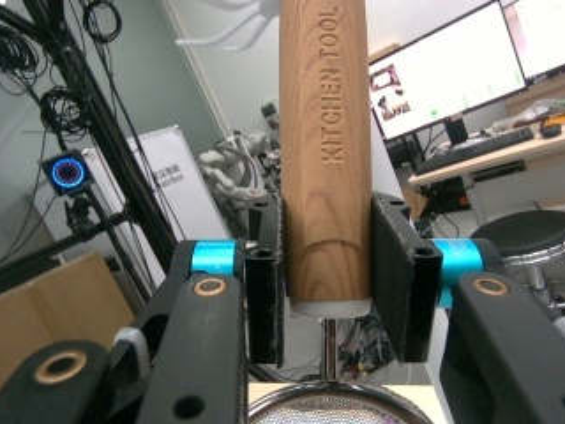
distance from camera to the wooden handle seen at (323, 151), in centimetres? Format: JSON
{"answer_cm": 9.7}
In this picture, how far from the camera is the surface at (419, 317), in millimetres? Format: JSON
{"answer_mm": 75}
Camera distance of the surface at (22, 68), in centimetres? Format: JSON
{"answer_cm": 129.2}
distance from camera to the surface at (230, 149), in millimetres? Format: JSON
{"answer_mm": 2821}
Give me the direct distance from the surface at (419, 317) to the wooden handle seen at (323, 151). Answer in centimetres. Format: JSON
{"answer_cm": 4.5}
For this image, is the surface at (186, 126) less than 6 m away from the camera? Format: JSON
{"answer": true}
